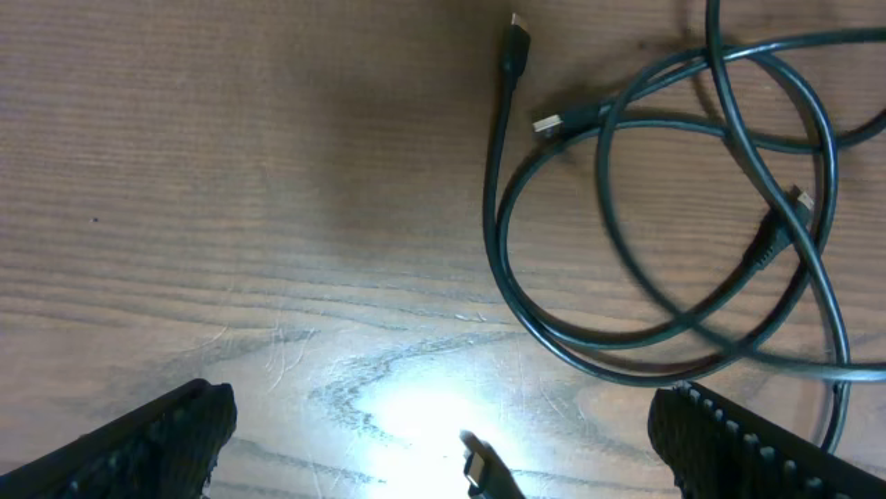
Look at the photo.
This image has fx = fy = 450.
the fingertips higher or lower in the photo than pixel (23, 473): higher
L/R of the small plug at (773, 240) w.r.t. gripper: right
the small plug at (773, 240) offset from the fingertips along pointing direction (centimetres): 14.4
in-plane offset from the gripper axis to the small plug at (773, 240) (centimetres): 17.4 to the right, 2.7 down
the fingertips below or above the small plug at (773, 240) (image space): below
